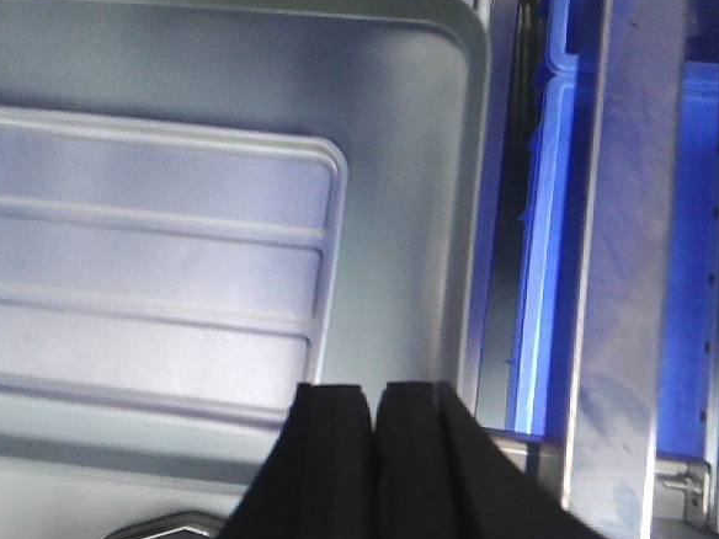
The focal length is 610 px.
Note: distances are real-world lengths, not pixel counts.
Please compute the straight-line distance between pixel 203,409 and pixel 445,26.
21.1 cm
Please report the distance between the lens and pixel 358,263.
27.7 cm
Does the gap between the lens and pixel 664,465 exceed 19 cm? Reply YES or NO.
YES
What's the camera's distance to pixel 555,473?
23.2 cm
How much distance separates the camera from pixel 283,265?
27.6 cm
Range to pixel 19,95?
29.7 cm
